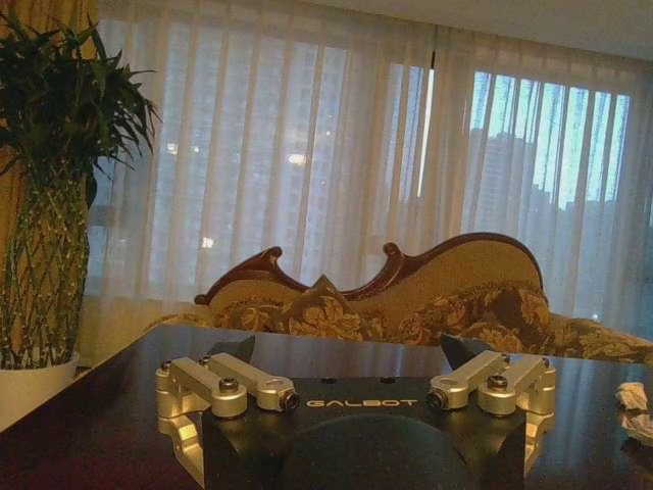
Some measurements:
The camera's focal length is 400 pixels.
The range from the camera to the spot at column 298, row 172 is 2.51 m.
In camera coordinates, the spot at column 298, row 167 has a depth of 2.51 m.
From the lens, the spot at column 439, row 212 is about 2.64 m away.
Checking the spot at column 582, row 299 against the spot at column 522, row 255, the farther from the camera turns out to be the spot at column 582, row 299.
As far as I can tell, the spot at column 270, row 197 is 2.50 m from the camera.
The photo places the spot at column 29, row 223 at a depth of 1.61 m.
